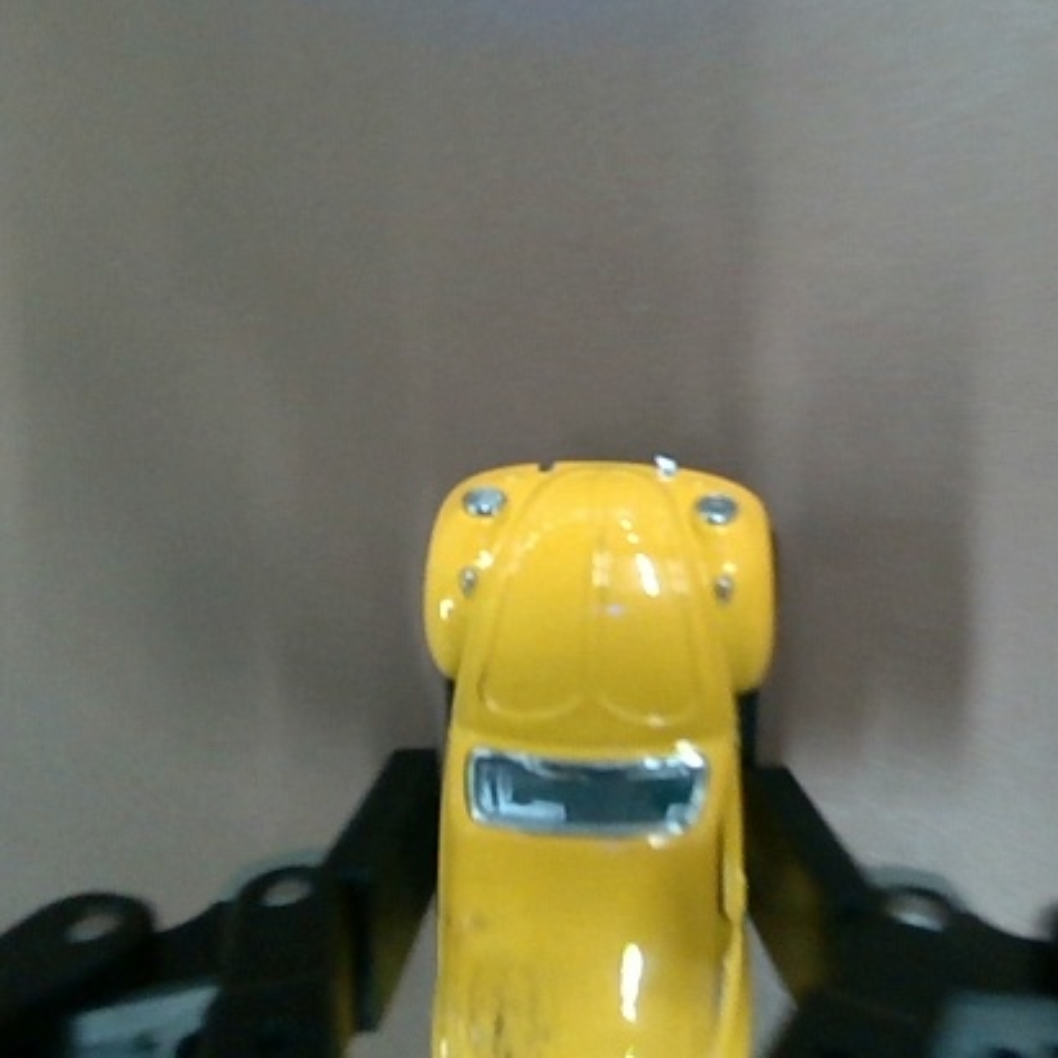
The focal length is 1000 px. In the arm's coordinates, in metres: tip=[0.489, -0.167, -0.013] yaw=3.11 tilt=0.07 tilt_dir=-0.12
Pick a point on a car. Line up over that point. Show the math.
Car: at (595, 724)
Spot straight below the gripper: (599, 806)
Error right in the picture ≈ 0.005 m
Error up in the picture ≈ 0.029 m
Picture right, in the arm's axes = (cos(yaw), sin(yaw)) = (cos(3.11), sin(3.11)) = (-1.000, 0.032)
Picture up, in the arm's axes = (-sin(yaw), cos(yaw)) = (-0.032, -1.000)
Move = error right * picture right + error up * picture up = 0.005 * (-1.000, 0.032) + 0.029 * (-0.032, -1.000) = (-0.006, -0.029) m
New position = tip + move = (0.489, -0.167) + (-0.006, -0.029) = (0.483, -0.196) m
Distance to move = sqrt((-0.006)^2 + (-0.029)^2) = 0.030 m
Lined up before moving (within 0.02 m)? 0.030 >= 0.02, so no
